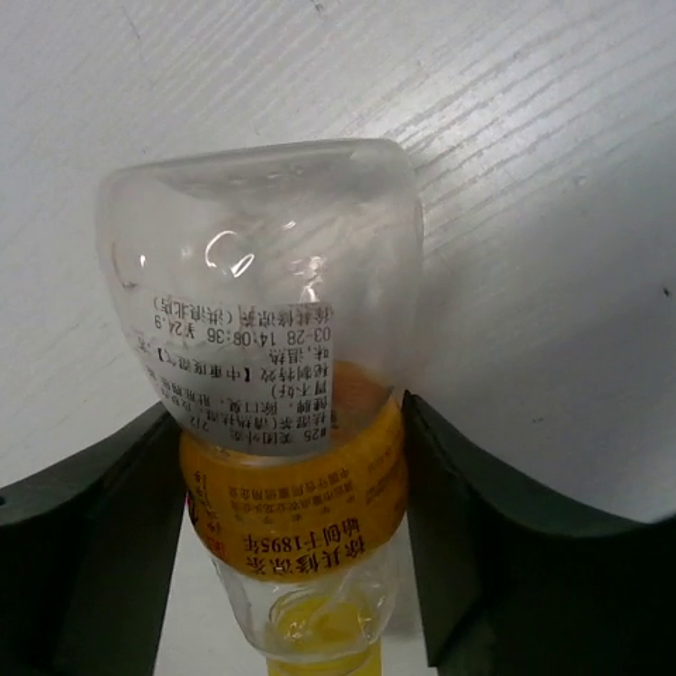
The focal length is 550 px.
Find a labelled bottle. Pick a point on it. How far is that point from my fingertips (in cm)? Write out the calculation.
Where the fingertips would meet: pixel (300, 408), depth ≈ 14.9 cm
Labelled bottle: pixel (262, 266), depth ≈ 11.8 cm
Forward = object depth − fingertip depth = 11.8 − 14.9 = -3.1 cm
Right of the fingertips ≈ -0.7 cm
Down from the fingertips ≈ -3.4 cm
Distance = √(forward² + right² + down²) = √((-3.1)² + (-0.7)² + (-3.4)²) = 4.7 cm
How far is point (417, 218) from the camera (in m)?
0.139
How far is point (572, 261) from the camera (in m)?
0.132
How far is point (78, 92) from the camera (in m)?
0.164
